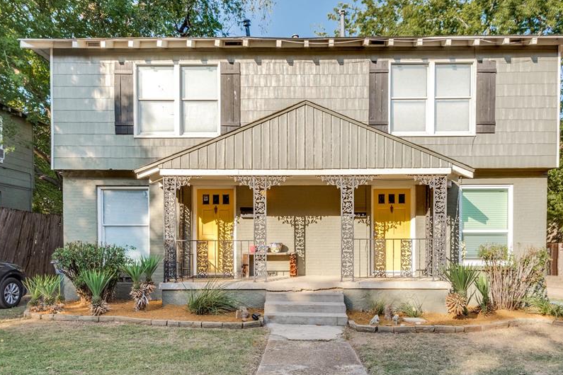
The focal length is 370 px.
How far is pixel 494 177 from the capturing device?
8.25 m

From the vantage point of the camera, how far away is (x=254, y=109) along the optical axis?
340 inches

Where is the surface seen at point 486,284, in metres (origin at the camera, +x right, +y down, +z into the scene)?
(4.05, 1.92, 7.13)

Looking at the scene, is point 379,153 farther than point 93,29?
No

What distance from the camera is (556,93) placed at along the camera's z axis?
804cm

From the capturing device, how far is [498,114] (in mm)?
8155

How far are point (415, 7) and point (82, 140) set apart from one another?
16.7 metres

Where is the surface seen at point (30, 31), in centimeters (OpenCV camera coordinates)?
(-804, -501, 1220)

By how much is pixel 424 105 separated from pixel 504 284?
4192 mm

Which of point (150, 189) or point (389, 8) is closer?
point (150, 189)

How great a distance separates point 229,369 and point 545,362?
161 inches

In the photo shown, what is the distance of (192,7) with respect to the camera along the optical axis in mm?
17085

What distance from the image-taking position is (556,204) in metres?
13.4

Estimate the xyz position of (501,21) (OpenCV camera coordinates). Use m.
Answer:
(9.61, -7.26, 15.68)

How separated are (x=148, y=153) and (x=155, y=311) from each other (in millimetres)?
3516

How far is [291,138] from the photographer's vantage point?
7531 millimetres

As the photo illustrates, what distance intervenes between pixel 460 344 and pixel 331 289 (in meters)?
2.54

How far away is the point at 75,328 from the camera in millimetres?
6314

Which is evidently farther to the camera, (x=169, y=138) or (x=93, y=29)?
(x=93, y=29)

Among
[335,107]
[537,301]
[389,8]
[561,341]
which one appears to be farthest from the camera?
[389,8]

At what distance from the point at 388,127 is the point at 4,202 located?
15.3 meters

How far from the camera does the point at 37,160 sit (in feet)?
64.8

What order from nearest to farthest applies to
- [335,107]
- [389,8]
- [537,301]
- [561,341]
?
[561,341], [537,301], [335,107], [389,8]
